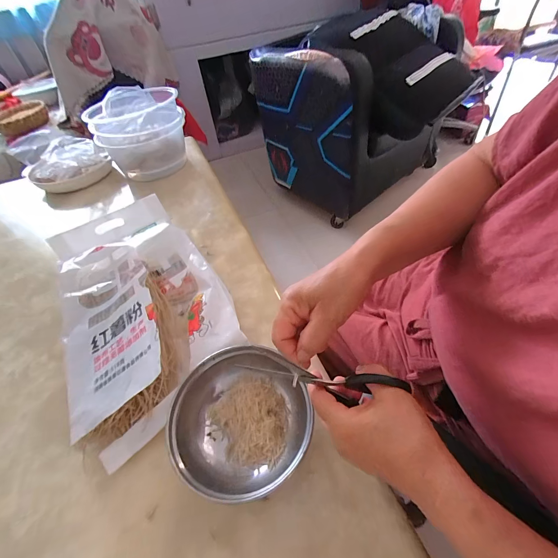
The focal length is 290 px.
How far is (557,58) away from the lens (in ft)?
5.503

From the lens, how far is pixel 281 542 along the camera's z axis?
279 millimetres

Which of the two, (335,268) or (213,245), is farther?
(213,245)

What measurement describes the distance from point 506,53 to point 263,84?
4.405 feet

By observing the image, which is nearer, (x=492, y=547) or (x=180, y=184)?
(x=492, y=547)

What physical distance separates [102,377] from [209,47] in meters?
1.782

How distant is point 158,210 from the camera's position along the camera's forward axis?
56.2cm

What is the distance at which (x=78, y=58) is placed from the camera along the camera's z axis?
1.198m

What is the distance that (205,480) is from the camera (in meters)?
0.272

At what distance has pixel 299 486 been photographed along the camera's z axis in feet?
1.002

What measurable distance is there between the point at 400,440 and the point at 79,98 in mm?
1694

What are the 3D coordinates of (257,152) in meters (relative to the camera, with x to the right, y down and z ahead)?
(-0.153, -0.890, 2.030)

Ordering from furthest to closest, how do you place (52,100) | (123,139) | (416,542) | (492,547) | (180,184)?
(52,100), (180,184), (123,139), (416,542), (492,547)

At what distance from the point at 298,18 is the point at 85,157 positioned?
1.591 meters

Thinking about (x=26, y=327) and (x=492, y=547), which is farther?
(x=26, y=327)

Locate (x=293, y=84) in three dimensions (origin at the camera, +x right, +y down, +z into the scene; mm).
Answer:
(53, -707, 1052)

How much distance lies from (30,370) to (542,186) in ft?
2.083

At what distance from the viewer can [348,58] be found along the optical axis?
88.3cm

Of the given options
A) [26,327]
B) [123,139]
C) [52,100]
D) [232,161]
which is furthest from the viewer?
[232,161]

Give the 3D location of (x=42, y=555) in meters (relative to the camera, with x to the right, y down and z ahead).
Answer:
(-0.234, 0.273, 0.285)

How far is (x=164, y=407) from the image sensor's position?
1.128 feet

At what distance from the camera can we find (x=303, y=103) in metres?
1.068

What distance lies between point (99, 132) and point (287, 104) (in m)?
0.737
